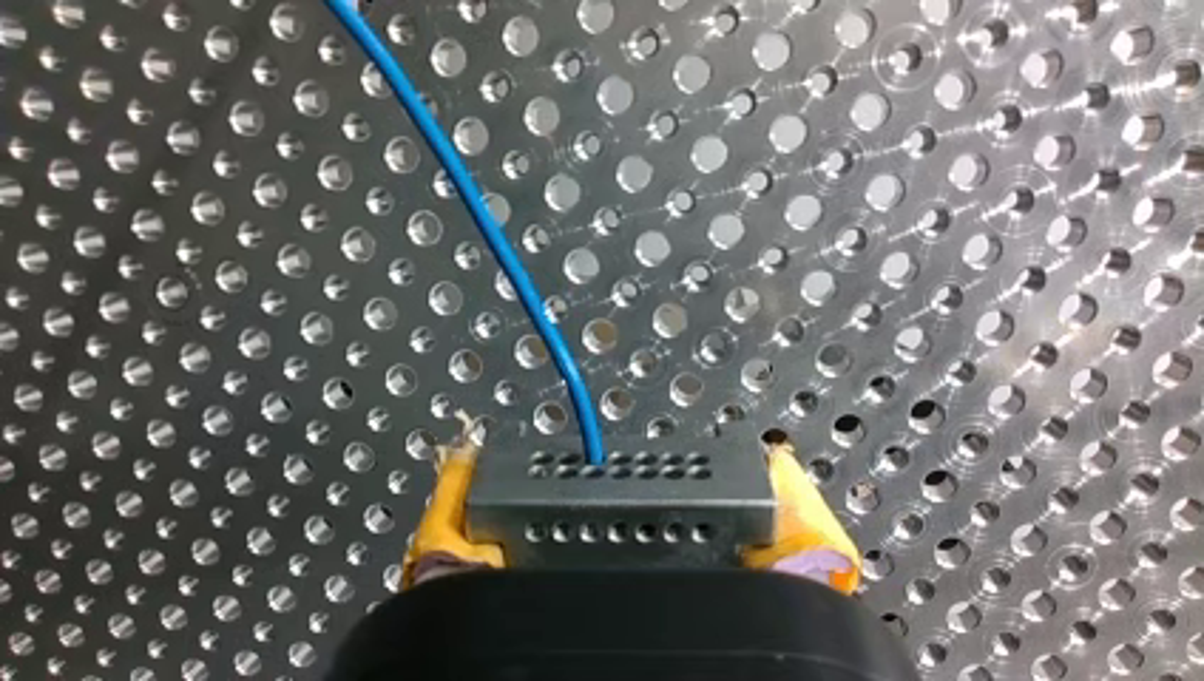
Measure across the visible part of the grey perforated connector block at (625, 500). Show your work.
True size: about 4.0 cm
Edge pixels: (469, 500), (773, 500)
Size in the image = 773 - 469 = 304 px
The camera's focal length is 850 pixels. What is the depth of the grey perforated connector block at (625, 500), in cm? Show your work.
Distance from the camera = focal length * true size / size in the image = 850 * 4.0 / 304 = 11.2 cm
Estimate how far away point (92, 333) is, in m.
0.258
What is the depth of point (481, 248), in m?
0.234
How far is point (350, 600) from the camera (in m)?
0.268
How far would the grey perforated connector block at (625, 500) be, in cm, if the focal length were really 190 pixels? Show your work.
Distance from the camera = focal length * true size / size in the image = 190 * 4.0 / 304 = 2.5 cm
